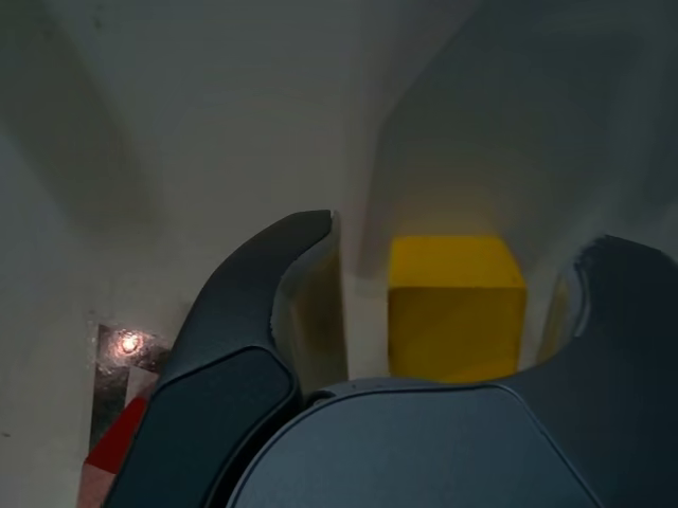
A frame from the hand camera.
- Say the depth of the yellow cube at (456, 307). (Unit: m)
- 0.124 metres.
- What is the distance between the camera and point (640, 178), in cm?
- 13.5 centimetres.
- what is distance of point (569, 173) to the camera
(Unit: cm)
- 13.8 centimetres.
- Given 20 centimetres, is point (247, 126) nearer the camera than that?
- Yes.
